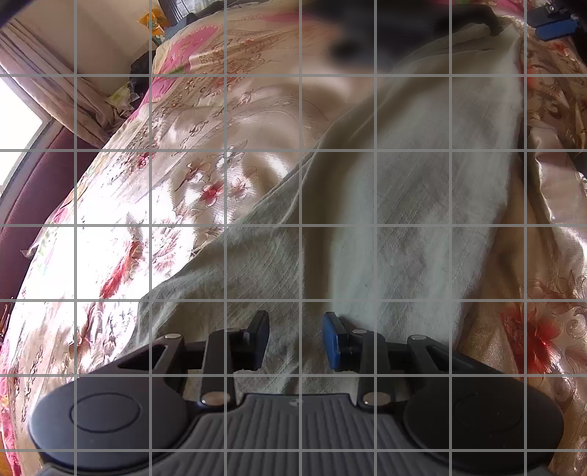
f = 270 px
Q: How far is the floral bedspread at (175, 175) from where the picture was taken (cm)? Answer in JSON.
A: {"estimate_cm": 35.0}
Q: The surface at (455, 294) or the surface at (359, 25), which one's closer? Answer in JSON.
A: {"estimate": "surface at (455, 294)"}
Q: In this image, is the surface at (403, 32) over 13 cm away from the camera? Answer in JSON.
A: {"estimate": true}
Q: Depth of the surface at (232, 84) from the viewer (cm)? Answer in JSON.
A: {"estimate_cm": 48.5}
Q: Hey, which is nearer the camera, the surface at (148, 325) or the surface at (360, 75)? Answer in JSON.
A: {"estimate": "surface at (148, 325)"}
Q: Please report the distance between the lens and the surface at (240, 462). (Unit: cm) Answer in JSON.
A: {"estimate_cm": 4.0}
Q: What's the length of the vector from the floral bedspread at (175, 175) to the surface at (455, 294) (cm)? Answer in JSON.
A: {"estimate_cm": 36.3}
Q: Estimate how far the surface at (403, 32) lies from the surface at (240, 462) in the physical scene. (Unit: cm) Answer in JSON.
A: {"estimate_cm": 41.5}
